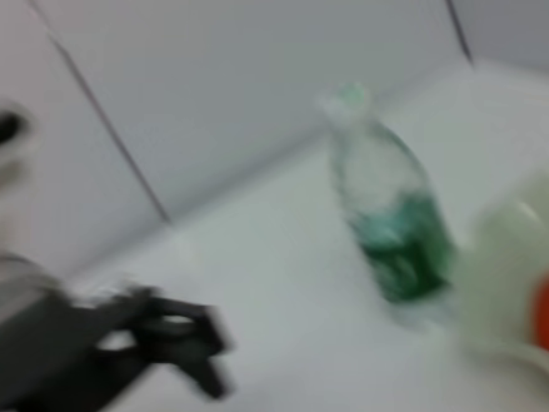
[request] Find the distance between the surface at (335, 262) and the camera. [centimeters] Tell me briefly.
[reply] Its depth is about 62.9 centimeters.
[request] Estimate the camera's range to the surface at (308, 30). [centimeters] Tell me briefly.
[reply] Roughly 84.4 centimeters.
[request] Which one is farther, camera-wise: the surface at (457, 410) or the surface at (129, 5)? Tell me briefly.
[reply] My answer is the surface at (129, 5).
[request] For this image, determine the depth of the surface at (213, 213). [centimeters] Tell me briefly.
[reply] Approximately 81.1 centimeters.
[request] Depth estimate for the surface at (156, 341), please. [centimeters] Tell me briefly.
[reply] That's 38.4 centimeters.
